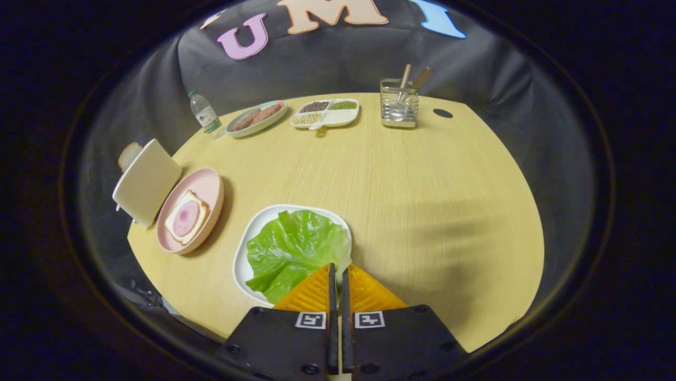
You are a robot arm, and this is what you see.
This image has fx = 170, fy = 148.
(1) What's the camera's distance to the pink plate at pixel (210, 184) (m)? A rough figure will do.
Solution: Somewhere near 0.29 meters.
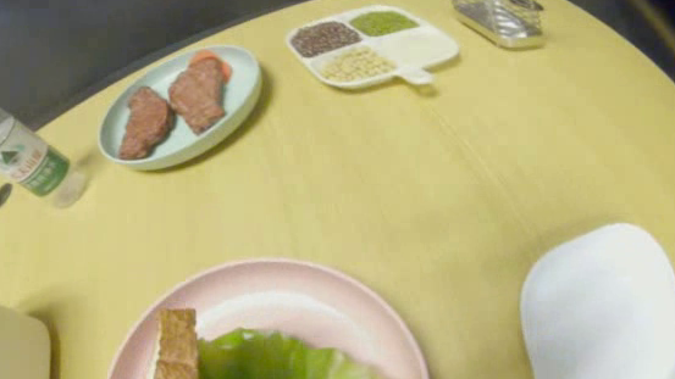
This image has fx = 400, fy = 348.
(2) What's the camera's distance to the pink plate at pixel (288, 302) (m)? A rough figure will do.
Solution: Somewhere near 0.25 meters.
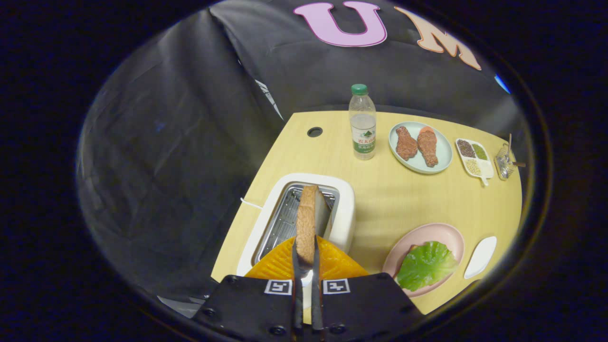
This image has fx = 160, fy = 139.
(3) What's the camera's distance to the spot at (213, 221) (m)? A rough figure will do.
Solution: Somewhere near 0.55 meters.
